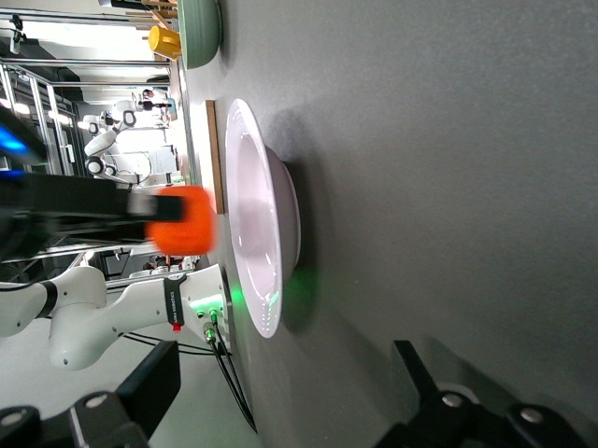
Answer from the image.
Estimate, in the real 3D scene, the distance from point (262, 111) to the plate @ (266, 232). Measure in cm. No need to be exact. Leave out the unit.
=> 13
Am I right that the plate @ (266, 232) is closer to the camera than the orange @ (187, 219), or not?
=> nope
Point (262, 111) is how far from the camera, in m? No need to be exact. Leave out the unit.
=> 0.37
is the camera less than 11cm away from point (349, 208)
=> nope
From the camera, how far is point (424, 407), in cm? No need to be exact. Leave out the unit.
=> 10
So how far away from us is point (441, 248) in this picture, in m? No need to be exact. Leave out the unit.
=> 0.14
